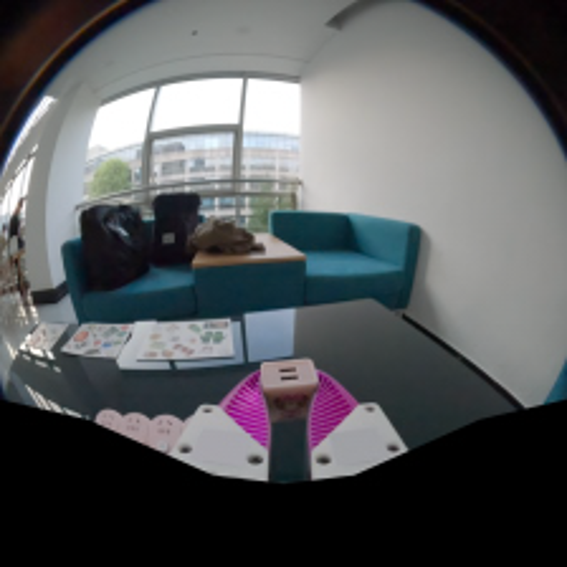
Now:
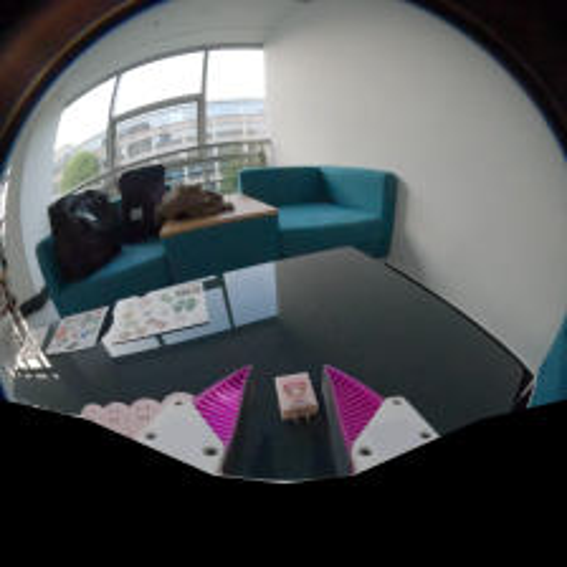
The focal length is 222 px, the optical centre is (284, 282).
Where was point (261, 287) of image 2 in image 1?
[281, 329]
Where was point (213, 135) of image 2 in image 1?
[247, 167]
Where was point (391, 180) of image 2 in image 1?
[414, 234]
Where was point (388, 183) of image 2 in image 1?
[412, 236]
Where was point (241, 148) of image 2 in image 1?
[273, 186]
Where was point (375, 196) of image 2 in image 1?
[399, 248]
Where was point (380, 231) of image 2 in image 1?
[401, 283]
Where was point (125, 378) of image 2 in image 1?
[147, 393]
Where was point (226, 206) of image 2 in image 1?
[257, 246]
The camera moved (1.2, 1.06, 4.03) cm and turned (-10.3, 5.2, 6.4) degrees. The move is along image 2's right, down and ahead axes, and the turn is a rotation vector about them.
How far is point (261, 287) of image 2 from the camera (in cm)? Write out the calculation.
In image 1: (281, 329)
Lens distortion: small
With the camera's turn undone = (281, 329) rotated by (10.3, -5.2, -6.4) degrees = (264, 290)
Disparity in x = 264 - 261 = 3 px, too small to triangulate
Depth: about 46.9 cm
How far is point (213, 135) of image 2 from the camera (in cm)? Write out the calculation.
In image 1: (247, 167)
Lens distortion: too large to triangulate
Depth: about 228.2 cm
